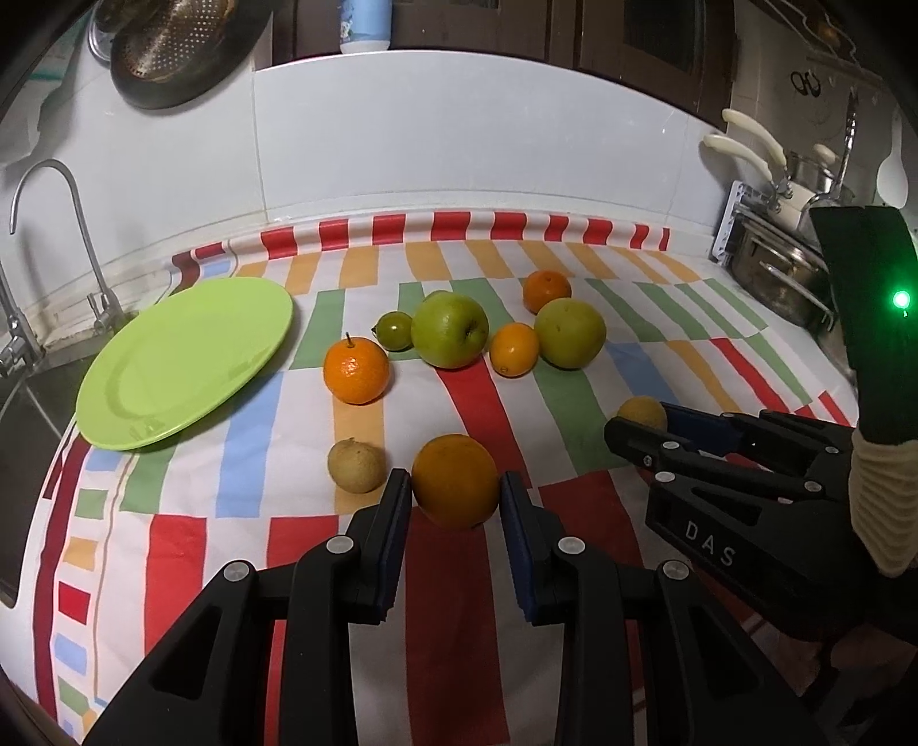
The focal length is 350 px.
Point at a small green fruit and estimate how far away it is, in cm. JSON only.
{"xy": [395, 330], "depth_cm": 23.4}
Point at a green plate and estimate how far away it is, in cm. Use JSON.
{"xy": [183, 361], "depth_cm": 22.5}
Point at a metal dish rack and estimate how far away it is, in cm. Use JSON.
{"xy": [727, 228], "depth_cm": 43.2}
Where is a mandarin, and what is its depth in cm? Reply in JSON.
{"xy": [356, 372], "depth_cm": 19.2}
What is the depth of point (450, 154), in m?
0.35
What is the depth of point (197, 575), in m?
0.12
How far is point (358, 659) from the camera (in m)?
0.11
